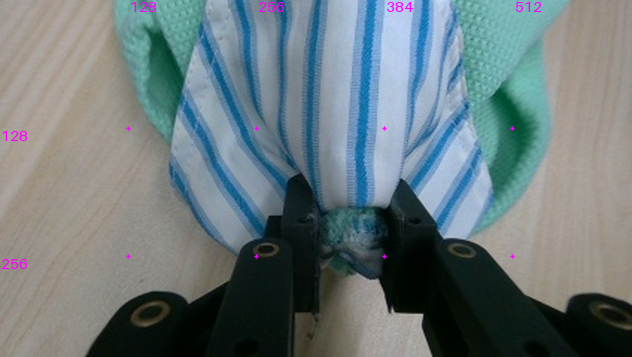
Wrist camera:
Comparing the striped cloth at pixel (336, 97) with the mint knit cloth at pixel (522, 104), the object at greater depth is the mint knit cloth.
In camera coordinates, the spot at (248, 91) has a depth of 4 inches.
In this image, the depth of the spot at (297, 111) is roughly 3 inches.
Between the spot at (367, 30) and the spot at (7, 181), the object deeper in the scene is the spot at (7, 181).
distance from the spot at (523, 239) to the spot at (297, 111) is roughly 4 inches
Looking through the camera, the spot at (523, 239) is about 5 inches away.
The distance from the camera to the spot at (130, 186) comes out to 4 inches.
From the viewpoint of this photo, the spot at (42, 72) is 5 inches away.
